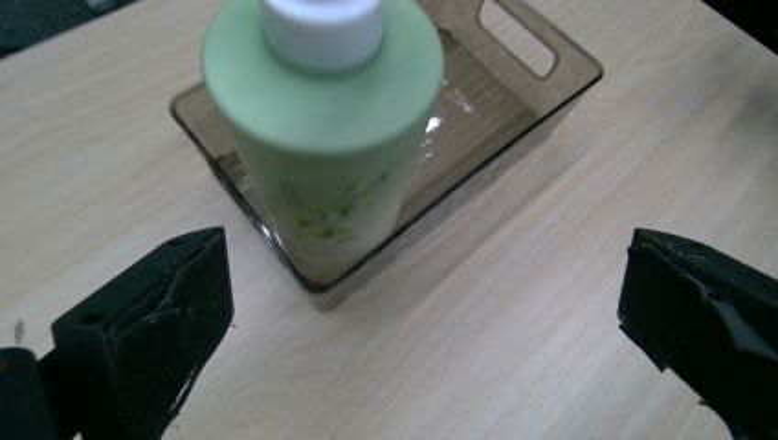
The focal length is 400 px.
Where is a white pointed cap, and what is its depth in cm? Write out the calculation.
Position in the image: (322, 32)
Edge pixels: (266, 35), (380, 35)
Span in pixels = 380 - 266 = 114 px
Actual span ≈ 3.3 cm
Distance from the camera = focal length × actual span / span in pixels = 400 × 3.3 / 114 = 11.6 cm
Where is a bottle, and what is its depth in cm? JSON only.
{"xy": [322, 68], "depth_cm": 12.0}
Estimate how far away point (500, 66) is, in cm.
36.2
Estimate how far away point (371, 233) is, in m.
0.192
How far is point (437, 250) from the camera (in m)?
0.306
